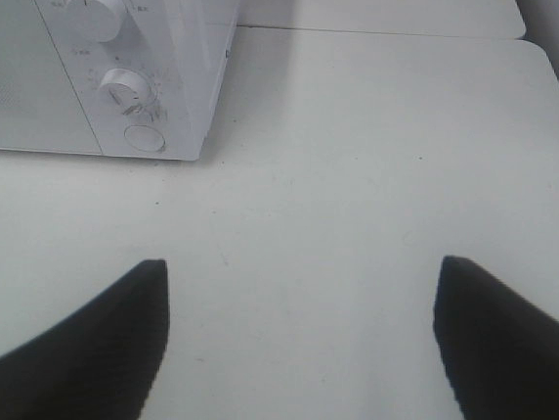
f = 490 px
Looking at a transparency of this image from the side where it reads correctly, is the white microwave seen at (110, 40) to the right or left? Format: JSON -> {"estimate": "left"}
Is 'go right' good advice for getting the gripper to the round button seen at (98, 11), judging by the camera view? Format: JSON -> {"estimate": "no"}
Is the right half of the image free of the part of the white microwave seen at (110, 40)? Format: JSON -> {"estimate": "yes"}
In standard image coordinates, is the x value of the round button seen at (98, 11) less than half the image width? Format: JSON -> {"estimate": "yes"}
